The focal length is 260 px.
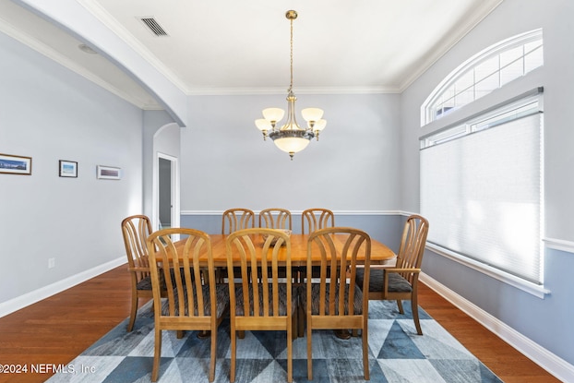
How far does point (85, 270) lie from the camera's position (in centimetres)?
360

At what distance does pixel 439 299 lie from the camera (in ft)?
9.61

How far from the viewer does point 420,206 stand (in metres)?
3.54

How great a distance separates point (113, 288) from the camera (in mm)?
3320

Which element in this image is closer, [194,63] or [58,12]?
[58,12]

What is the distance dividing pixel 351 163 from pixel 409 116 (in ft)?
3.49

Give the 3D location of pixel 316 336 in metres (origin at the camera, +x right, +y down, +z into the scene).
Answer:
(0.25, 1.21, 2.23)

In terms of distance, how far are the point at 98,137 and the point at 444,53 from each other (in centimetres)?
466

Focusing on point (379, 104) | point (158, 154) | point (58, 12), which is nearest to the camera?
point (58, 12)

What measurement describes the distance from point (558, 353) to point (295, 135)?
239 cm

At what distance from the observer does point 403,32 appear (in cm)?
266

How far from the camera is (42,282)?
2.99 meters

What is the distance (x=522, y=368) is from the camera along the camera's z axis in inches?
71.5

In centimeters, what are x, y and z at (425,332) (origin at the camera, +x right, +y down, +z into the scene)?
(119, 121, 227)

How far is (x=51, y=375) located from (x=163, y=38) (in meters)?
3.05

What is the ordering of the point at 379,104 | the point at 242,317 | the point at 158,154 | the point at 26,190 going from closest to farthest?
the point at 242,317
the point at 26,190
the point at 379,104
the point at 158,154

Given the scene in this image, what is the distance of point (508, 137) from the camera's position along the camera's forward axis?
2.09m

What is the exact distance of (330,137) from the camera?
416 cm

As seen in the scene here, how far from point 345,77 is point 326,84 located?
324 mm

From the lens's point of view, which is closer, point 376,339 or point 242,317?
point 242,317

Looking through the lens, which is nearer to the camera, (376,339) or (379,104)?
(376,339)

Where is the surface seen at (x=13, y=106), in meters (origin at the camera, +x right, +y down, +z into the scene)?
(-2.78, -0.86, 2.71)

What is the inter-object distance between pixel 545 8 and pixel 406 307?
271 centimetres
